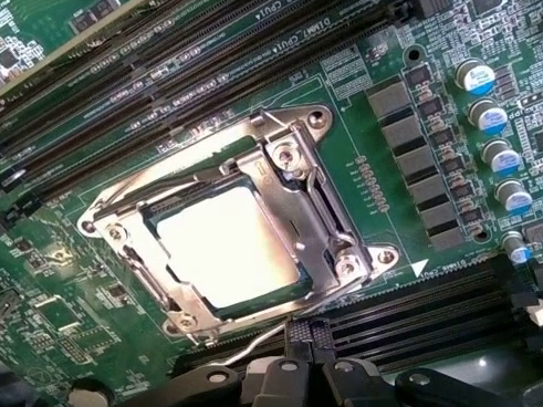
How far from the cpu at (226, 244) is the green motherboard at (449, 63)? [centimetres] ~8.9 cm.
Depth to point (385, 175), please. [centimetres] ~13.9 cm.
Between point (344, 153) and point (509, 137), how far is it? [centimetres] ~4.9 cm.
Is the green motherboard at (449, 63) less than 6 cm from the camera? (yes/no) No.
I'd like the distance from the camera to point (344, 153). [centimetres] ~13.7 cm.
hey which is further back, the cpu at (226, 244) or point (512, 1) The cpu at (226, 244).
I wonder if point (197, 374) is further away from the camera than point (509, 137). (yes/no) No.
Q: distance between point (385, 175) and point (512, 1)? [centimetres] ~5.8 cm.
